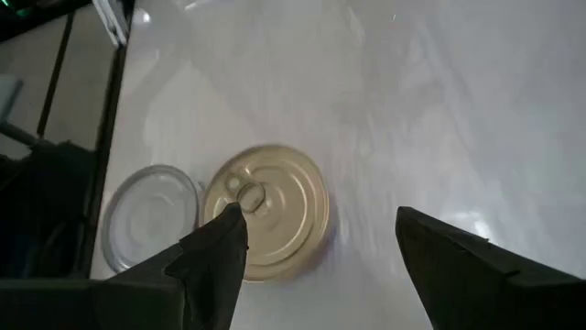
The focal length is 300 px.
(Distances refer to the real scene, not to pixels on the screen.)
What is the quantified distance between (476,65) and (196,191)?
22.6 cm

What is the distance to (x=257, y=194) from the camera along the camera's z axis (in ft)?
0.615

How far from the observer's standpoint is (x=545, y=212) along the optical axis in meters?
0.171

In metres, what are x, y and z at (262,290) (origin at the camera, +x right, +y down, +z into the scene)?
(-0.024, 0.088, 0.210)

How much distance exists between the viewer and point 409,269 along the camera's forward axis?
9.4cm

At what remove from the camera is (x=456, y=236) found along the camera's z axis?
78 mm

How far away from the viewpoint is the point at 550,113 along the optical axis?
189 millimetres

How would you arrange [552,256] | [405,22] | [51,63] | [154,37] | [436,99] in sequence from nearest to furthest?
[552,256] < [436,99] < [405,22] < [154,37] < [51,63]

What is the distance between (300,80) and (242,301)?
0.187m

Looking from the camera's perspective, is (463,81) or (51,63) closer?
(463,81)

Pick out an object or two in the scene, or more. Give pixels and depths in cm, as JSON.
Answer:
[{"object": "silver-lidded tin", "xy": [150, 218], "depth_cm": 21.9}, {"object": "gold-lidded tin", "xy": [270, 211], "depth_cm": 18.2}]

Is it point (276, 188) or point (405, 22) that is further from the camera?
point (405, 22)

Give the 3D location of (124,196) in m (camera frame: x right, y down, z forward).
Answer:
(-0.134, 0.024, 0.229)

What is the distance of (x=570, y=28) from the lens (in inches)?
7.99

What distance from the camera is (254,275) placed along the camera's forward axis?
170 mm

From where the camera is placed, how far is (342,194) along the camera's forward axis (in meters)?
0.215

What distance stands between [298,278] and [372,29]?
21.5cm

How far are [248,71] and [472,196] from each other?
0.220m
